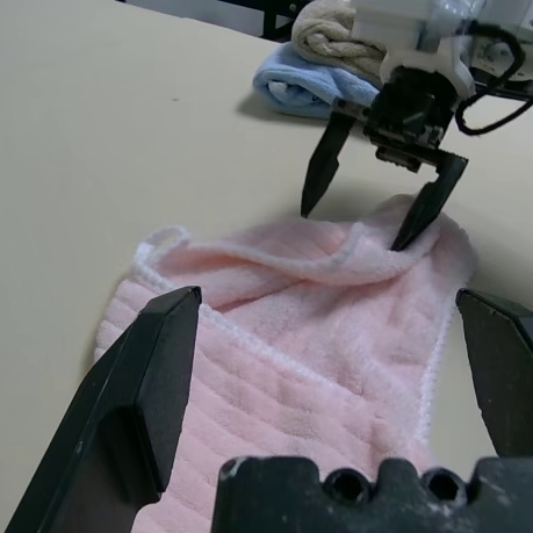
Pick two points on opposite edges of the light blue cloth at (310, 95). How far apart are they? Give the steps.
Real size ≈ 5.6 cm
Opposite edges: (301, 115), (324, 67)
Size in the image = sqrt((324 - 301)^2 + (115 - 67)^2) = 53 px
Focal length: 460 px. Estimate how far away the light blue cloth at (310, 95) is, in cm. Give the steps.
Distance from the camera = focal length * real size / size in the image = 460 * 5.6 / 53 = 48.6 cm
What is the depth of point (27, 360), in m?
0.24
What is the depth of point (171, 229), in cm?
31.7
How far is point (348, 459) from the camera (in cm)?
21.6
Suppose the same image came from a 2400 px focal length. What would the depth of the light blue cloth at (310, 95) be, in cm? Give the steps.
Distance from the camera = focal length * real size / size in the image = 2400 * 5.6 / 53 = 253.6 cm
